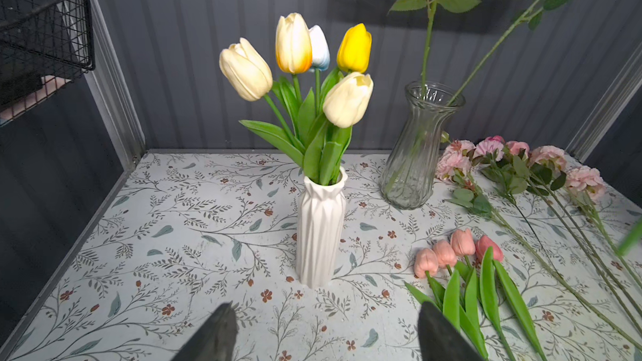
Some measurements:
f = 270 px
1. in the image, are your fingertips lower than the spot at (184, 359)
No.
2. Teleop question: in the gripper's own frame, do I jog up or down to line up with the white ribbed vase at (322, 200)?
Down.
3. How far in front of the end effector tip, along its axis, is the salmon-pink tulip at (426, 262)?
Around 23.9 cm.
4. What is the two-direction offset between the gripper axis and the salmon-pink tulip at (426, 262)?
15.6 cm to the right; 22.3 cm down.
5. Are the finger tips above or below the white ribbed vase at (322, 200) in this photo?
Below.
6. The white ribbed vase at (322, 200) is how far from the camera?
Around 30.5 cm.
